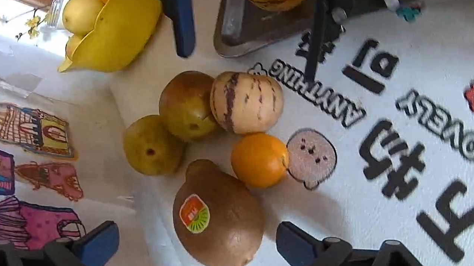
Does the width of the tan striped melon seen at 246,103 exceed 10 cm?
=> No.
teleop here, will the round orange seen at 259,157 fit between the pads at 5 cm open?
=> Yes.
